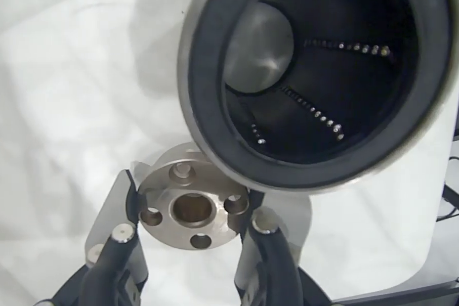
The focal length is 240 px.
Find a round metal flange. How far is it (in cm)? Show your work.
Position in the image: (193, 207)
Opposite edges: (149, 170), (232, 238)
Size in pixels = sqrt((232 - 149)^2 + (238 - 170)^2) = 107 px
Physical size ≈ 5.1 cm
Depth = focal length * physical size / size in pixels = 240 * 5.1 / 107 = 11.4 cm
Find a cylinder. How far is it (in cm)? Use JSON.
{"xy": [321, 49], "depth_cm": 7.6}
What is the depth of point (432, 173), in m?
0.124
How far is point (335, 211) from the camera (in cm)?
14.1
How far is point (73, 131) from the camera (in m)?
0.125
